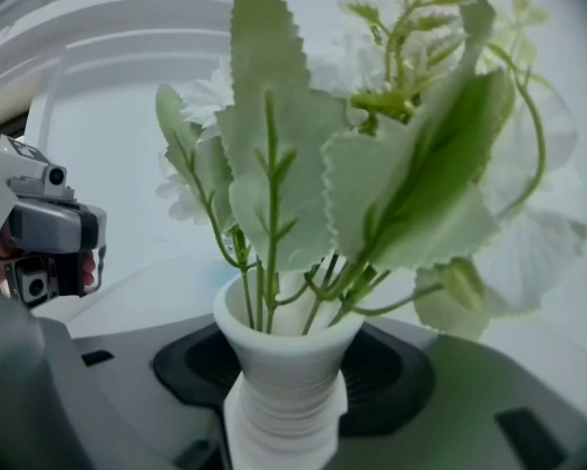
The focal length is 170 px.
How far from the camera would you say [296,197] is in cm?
5.2

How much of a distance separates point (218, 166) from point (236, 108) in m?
0.029

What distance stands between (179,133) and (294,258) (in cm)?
7.5

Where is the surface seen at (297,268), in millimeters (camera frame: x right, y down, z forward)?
(2, 13, 67)

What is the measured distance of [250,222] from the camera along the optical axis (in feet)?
0.201

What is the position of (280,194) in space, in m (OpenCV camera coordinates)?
(-0.004, -0.013, 0.053)

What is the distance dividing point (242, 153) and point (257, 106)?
1.5cm

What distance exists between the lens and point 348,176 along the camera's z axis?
0.045 m

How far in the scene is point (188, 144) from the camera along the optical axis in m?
0.061

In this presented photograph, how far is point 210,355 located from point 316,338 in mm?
47

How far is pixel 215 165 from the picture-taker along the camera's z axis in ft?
0.214

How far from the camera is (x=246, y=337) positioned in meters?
0.062

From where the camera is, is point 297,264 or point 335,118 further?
point 297,264

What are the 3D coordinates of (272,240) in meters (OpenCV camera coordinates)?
(-0.008, 0.002, 0.062)

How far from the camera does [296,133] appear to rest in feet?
0.142

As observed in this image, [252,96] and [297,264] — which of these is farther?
[297,264]

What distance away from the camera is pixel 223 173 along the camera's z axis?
67mm

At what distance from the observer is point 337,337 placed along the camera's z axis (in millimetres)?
63

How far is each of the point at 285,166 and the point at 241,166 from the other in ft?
0.050
